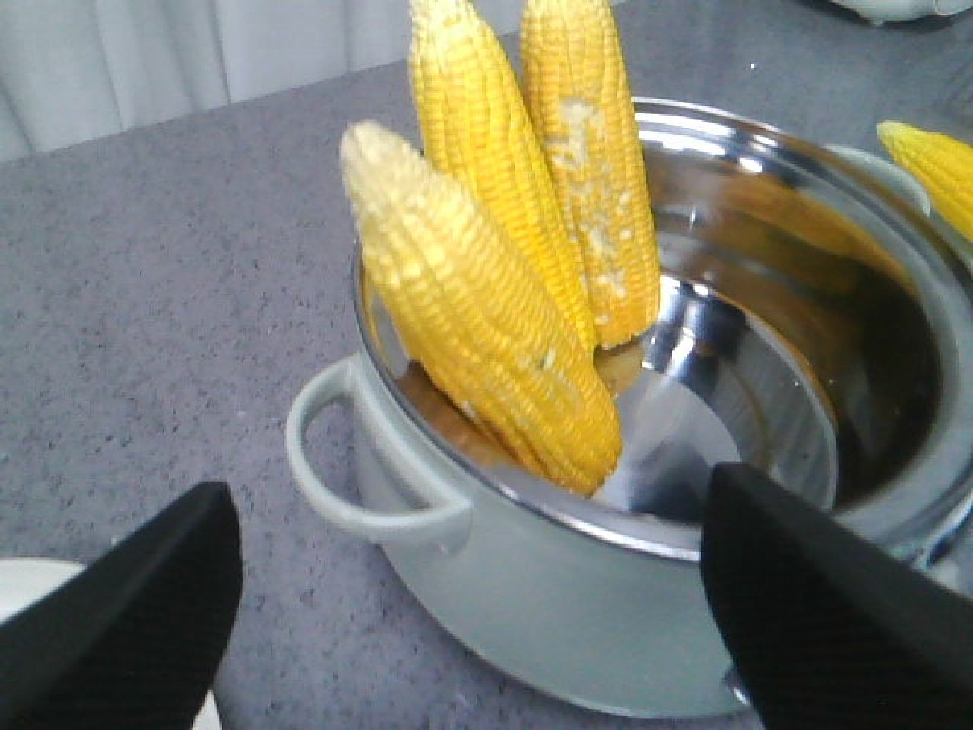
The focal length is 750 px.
Q: how much distance between gripper fingers and the pot at pixel <806, 350>
Measure in mm.
A: 287
Q: The gripper needs to line up with the white plate at pixel <28, 578>; what side-to-side move does that take? Measure in mm. Use signs: + is right.
A: -176
Q: How far above or below the gripper's pointing line does the white plate at pixel <28, 578> sit in the in-hand camera? Measure in mm. Count down as positive.
A: +134
Q: In the direction the gripper is pointing, how far off is the white plate at pixel <28, 578>? Measure in mm.
A: 152
